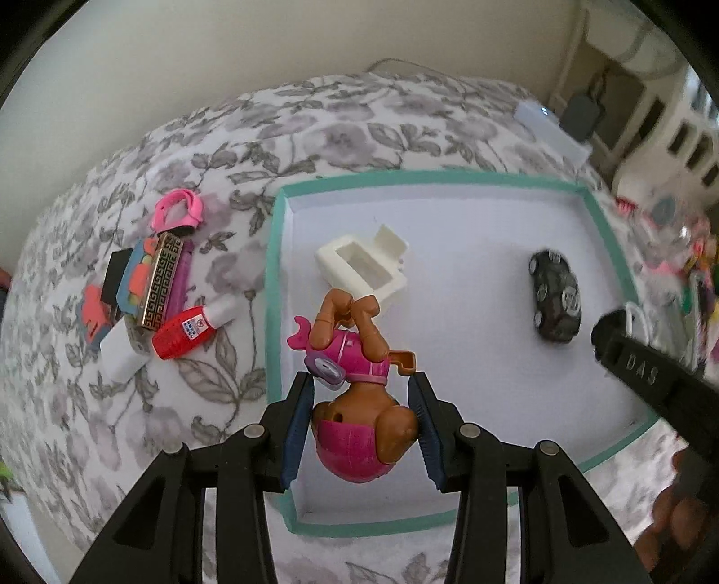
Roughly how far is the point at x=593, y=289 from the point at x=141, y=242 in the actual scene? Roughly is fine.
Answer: 41 cm.
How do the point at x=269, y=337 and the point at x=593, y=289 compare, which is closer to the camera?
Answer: The point at x=269, y=337.
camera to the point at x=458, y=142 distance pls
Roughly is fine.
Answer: 25 cm.
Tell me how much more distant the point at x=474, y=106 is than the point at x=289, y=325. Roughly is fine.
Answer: 9 cm.
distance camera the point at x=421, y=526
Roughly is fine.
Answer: 11 cm.
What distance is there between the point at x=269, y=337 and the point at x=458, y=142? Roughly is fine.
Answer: 27 cm.
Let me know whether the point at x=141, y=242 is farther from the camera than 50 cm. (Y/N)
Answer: N.
